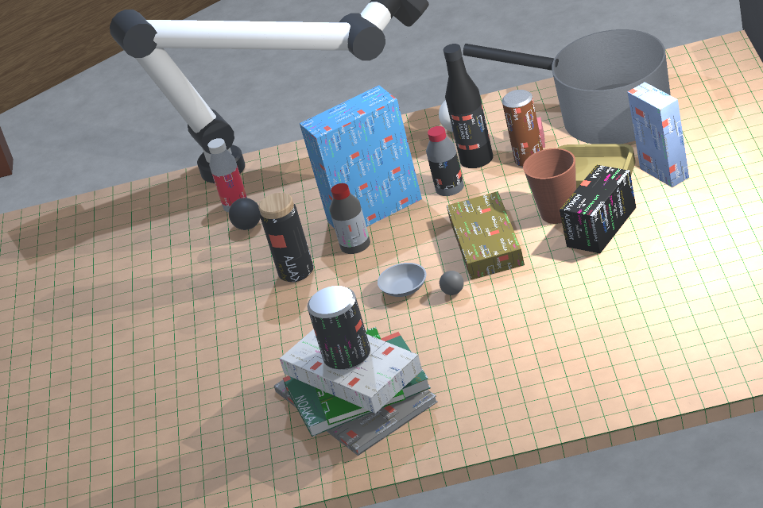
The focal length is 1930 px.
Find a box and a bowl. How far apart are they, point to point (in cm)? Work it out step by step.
Box: pixel (658, 134), depth ≈ 318.2 cm
Bowl: pixel (402, 279), depth ≈ 318.1 cm
Difference across the image ≈ 48.6 cm
Depth difference = 318.2 - 318.1 = 0.1 cm
Total distance = sqrt(difference across the image^2 + depth difference^2) = sqrt(48.6^2 + 0.1^2) = 48.6 cm
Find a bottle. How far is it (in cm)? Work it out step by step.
Location: (466, 112)
Opposite edges: (448, 109), (481, 102)
Size in pixels = sqrt((481 - 448)^2 + (109 - 102)^2) = 34 px
Actual size ≈ 5.8 cm
Depth = focal length * actual size / size in pixels = 1930 * 5.8 / 34 = 329.2 cm
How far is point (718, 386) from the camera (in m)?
2.814
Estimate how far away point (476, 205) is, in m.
3.251
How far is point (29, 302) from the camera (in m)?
3.368
